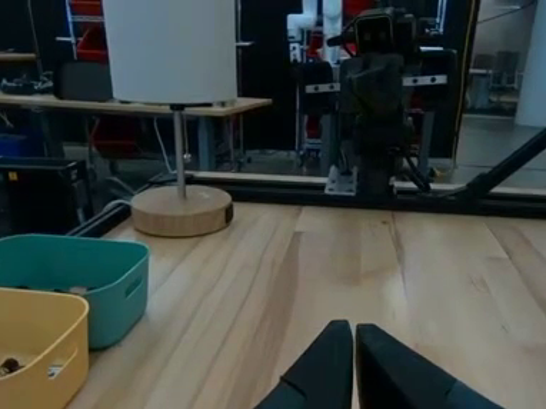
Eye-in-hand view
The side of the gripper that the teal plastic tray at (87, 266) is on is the left.
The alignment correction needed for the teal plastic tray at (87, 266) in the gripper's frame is 22.6 cm left and 10.2 cm down.
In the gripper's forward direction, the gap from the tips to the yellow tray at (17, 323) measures 21.9 cm.
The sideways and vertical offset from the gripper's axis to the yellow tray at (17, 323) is 23.6 cm left and 11.0 cm down.
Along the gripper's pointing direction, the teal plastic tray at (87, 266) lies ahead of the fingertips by 32.1 cm.
